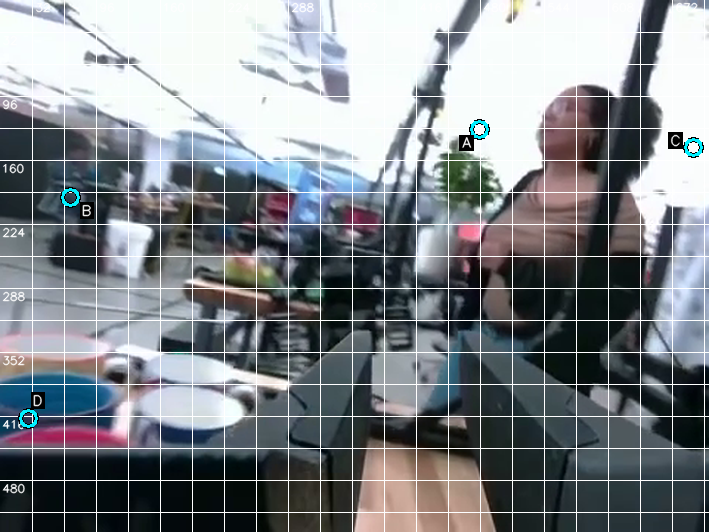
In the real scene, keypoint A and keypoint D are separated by 12.4 feet, point to point.
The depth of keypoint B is 16.4 feet.
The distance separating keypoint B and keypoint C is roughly 17.9 feet.
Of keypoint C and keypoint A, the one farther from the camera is keypoint A.
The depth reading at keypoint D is 1.1 feet.
